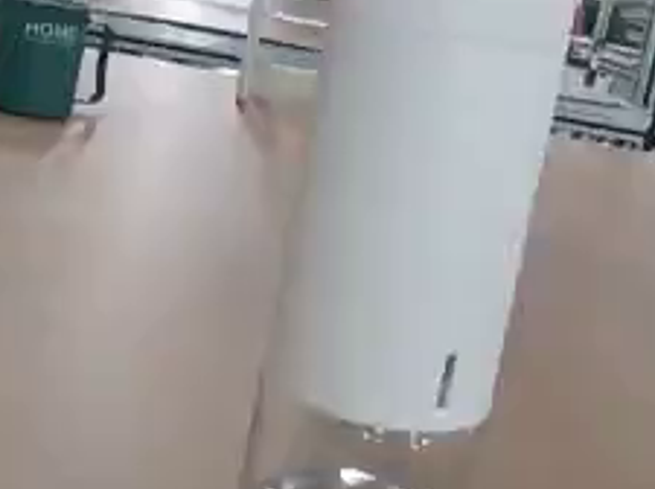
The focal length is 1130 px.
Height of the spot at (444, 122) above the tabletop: 147 mm
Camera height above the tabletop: 179 mm
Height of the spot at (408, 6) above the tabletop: 171 mm
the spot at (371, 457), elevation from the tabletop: 63 mm
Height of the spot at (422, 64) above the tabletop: 159 mm
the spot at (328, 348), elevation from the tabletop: 88 mm
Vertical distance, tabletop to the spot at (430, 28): 167 mm
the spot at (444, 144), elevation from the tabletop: 142 mm
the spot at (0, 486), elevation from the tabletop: 0 mm
